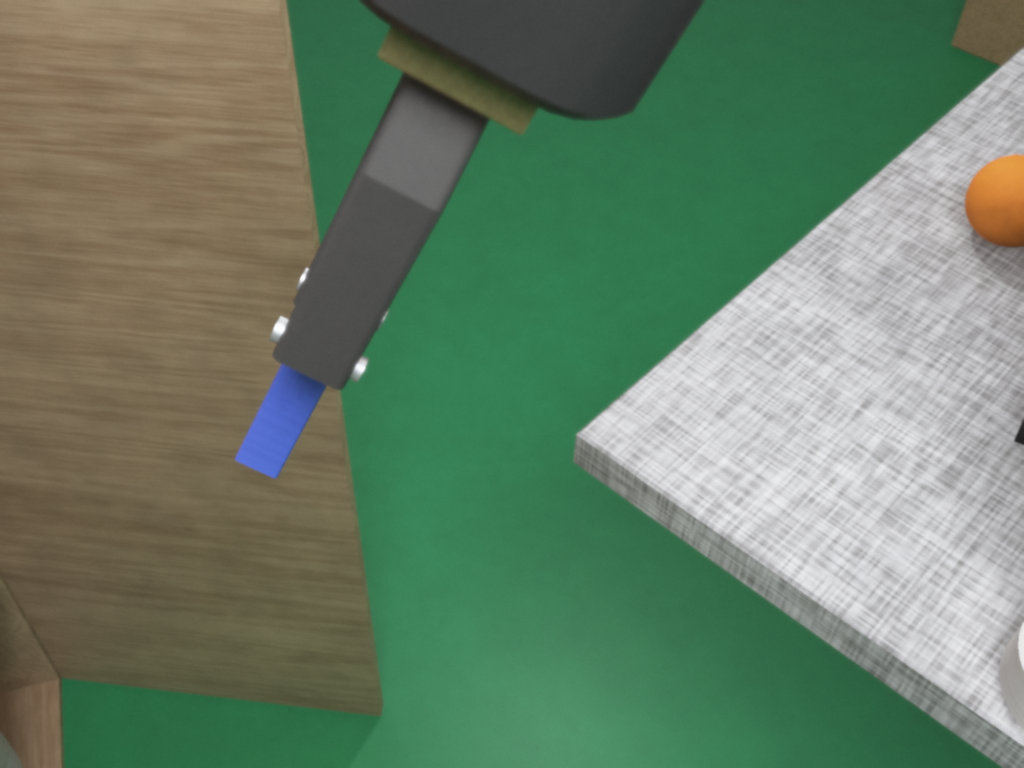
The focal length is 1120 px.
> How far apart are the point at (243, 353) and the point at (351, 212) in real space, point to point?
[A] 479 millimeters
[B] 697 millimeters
[B]
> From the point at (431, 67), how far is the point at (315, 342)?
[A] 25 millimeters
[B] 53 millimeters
[B]
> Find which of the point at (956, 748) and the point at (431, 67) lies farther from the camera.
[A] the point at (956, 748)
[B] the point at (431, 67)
[A]
